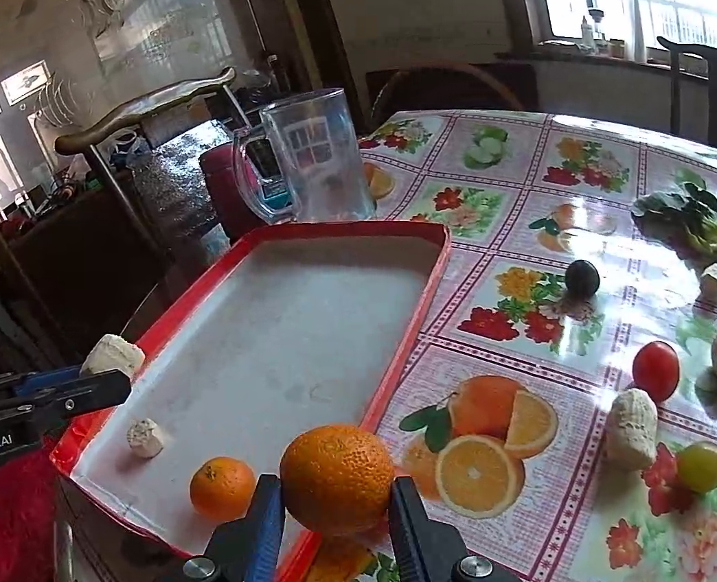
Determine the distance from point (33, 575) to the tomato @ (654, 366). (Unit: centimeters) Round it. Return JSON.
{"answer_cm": 73}
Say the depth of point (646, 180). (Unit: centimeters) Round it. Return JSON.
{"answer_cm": 38}
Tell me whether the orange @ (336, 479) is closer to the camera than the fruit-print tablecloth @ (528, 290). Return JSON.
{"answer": true}
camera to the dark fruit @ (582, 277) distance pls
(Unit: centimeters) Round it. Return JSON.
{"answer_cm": 27}
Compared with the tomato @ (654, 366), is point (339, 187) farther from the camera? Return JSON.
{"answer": true}
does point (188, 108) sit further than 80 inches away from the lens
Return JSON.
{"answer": false}
